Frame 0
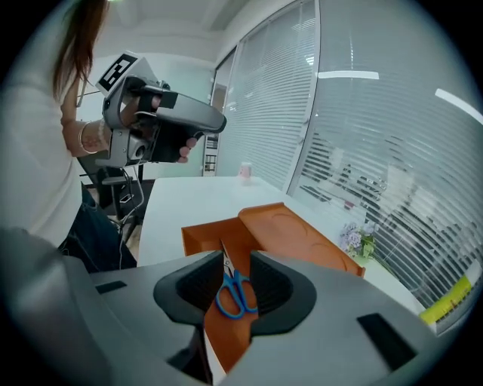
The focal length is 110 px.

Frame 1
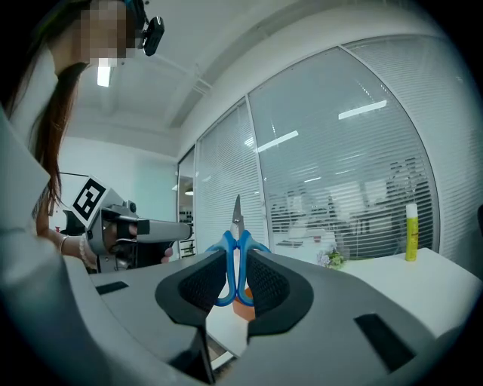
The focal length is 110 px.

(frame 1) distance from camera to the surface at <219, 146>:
122.2cm.
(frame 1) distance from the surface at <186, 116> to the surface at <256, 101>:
198.1cm.
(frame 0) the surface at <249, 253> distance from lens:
22.1cm.
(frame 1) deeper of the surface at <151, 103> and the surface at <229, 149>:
The surface at <151, 103>.
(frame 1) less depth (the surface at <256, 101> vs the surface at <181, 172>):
The surface at <256, 101>.
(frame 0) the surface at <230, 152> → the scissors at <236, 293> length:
108.2cm.
